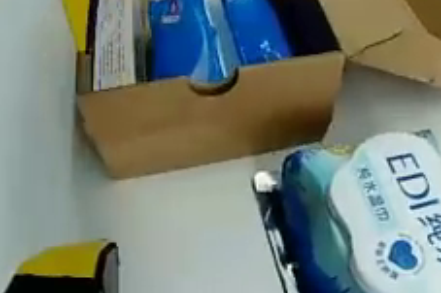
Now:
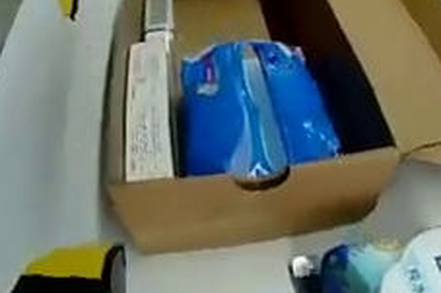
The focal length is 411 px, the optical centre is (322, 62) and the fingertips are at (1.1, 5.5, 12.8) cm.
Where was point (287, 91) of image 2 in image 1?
[245, 17]
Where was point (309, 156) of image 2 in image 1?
[260, 62]
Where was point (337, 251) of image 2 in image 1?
[292, 156]
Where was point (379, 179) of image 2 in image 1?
[330, 86]
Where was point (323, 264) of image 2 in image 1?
[283, 177]
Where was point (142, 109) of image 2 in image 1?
[109, 38]
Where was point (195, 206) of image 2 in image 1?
[155, 114]
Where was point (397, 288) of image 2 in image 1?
[347, 185]
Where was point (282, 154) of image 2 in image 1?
[239, 69]
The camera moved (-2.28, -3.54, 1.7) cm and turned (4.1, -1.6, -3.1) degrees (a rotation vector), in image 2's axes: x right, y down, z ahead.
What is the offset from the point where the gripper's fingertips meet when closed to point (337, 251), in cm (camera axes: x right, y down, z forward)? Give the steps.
In image 1: (292, 156)
Lens distortion: too large to triangulate
Depth by eye: about 21.2 cm
Right of the camera: about 0.8 cm
Down from the camera: about 10.6 cm
From the fingertips = (right, down, depth) - fingertips = (0.8, 10.6, 21.2) - (1.1, 5.5, 12.8) = (-0.3, 5.1, 8.4) cm
Would the fingertips close on that exact spot? no
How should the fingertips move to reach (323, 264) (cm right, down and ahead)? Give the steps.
In image 1: (283, 177)
Lens distortion: too large to triangulate
Depth by eye: about 22.1 cm
Right of the camera: about 0.0 cm
Down from the camera: about 12.0 cm
From the fingertips = (right, down, depth) - fingertips = (0.0, 12.0, 22.1) - (1.1, 5.5, 12.8) = (-1.1, 6.5, 9.3) cm
Would the fingertips close on that exact spot? no
